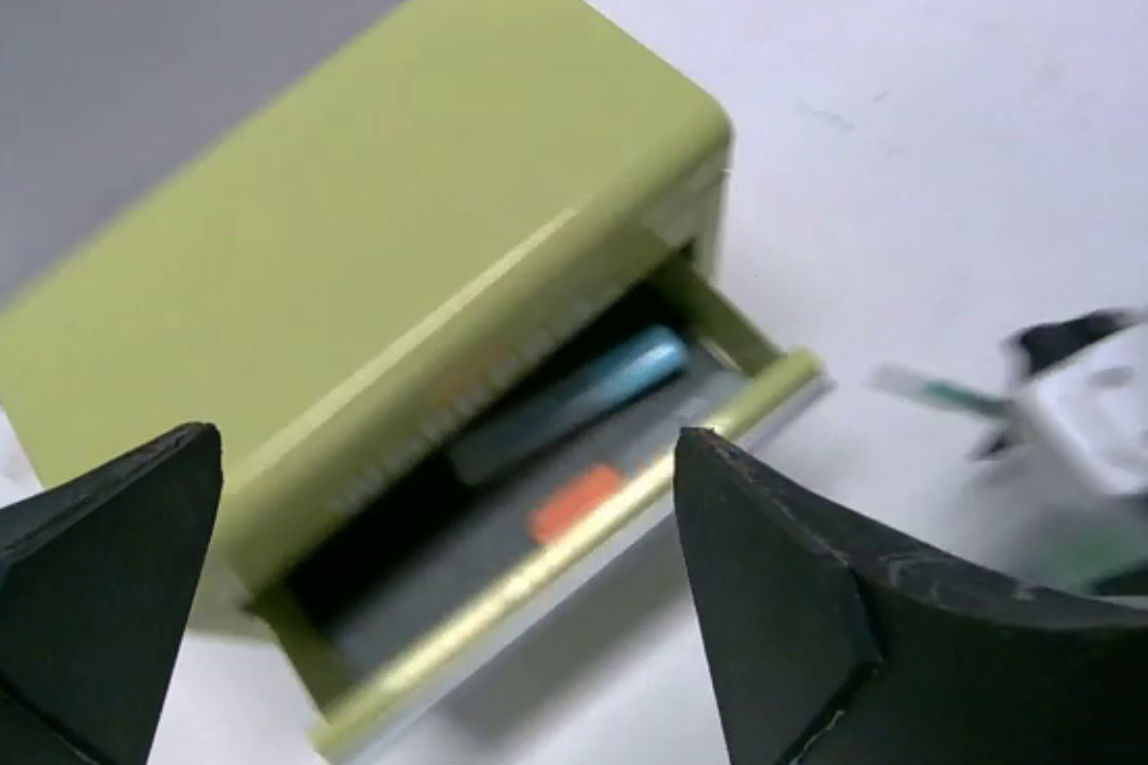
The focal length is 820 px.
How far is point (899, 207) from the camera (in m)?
0.49
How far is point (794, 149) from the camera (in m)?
0.52
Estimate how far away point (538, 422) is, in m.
0.38
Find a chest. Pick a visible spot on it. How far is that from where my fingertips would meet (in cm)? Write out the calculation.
Where the fingertips would meet: at (442, 444), depth ≈ 14.9 cm
Chest: at (363, 240), depth ≈ 30.2 cm
Forward = object depth - fingertip depth = 30.2 - 14.9 = 15.3 cm
Right of the fingertips ≈ -3.5 cm
Down from the fingertips ≈ -5.8 cm
Total distance = √(forward² + right² + down²) = √(15.3² + (-3.5)² + (-5.8)²) = 16.7 cm
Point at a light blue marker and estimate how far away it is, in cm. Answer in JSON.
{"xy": [582, 397], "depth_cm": 37.5}
